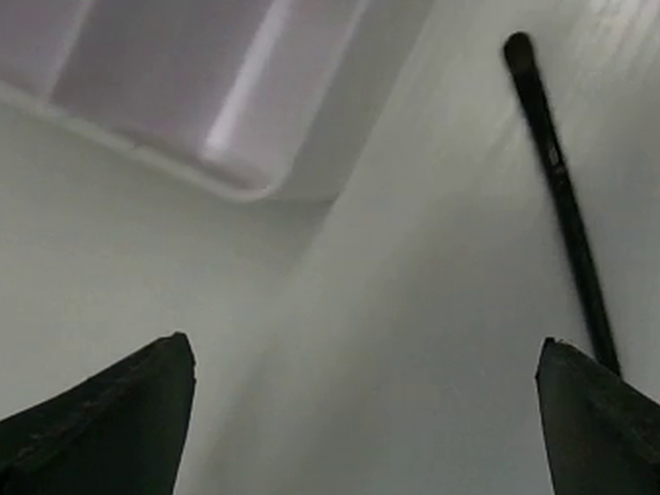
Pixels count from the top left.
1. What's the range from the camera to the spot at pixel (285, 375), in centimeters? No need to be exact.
Depth: 25 cm.
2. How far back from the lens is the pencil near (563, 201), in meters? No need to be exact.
Maybe 0.23 m.
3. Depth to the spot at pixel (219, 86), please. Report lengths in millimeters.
Roughly 238 mm.
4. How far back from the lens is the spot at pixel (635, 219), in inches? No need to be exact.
The camera is 9 in from the spot at pixel (635, 219).
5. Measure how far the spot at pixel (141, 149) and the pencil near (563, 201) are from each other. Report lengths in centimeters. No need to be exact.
Around 13 cm.
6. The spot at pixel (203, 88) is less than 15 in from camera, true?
Yes.
